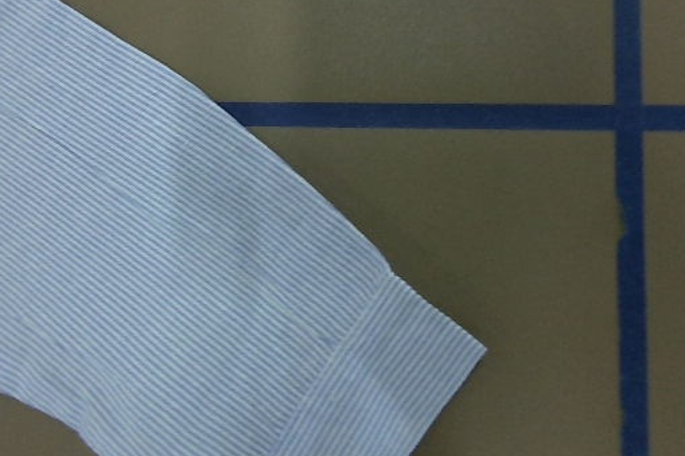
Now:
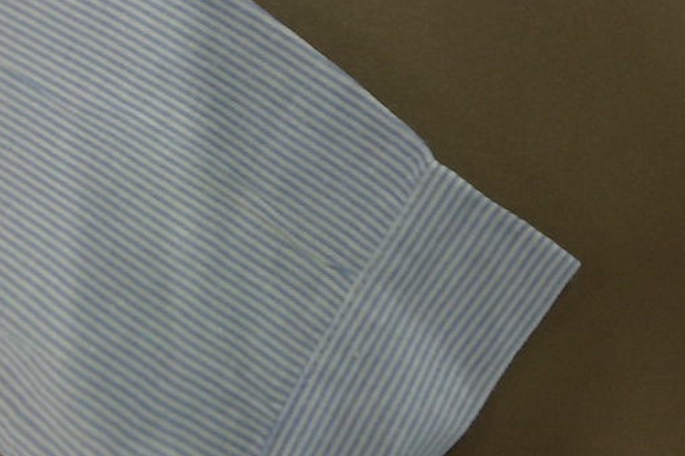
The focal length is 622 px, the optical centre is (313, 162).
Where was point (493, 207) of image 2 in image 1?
[428, 307]
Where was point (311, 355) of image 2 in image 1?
[303, 398]
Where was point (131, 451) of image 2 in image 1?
[178, 453]
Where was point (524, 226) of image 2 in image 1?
[448, 321]
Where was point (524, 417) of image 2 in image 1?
[444, 452]
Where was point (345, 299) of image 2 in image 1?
[327, 361]
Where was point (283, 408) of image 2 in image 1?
[282, 432]
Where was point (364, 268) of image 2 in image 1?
[341, 340]
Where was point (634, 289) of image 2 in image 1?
[523, 369]
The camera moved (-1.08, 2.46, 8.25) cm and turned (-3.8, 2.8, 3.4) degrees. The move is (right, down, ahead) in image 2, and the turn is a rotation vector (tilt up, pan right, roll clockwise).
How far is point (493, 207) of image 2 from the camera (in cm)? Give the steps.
Same point in image 1: (428, 307)
Lens distortion: small
With the camera's turn undone = (428, 307) rotated by (3.8, -2.8, -3.4) degrees = (403, 257)
Disparity in x = 403 - 493 = -90 px
Pixels from centre = 403 - 313 = 90 px
Depth = (focal length × move right - pixels from centre × move ahead) / disparity = (622 × (-1.08) - 90 × 8.25) / (-90) = (-671.76 - 742.5) / (-90) = -1414.26 / (-90) = 15.7 cm
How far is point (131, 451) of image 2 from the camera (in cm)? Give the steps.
Same point in image 1: (178, 453)
Lens distortion: small
With the camera's turn undone = (178, 453) rotated by (3.8, -2.8, -3.4) degrees = (166, 415)
Disparity in y = 415 - 451 = -36 px
Pixels from centre = 415 - 162 = 253 px
Depth = (focal length × move down - pixels from centre × move ahead) / disparity = (622 × 2.46 - 253 × 8.25) / (-36) = (1530.12 - 2087.25) / (-36) = -557.13 / (-36) = 15.5 cm
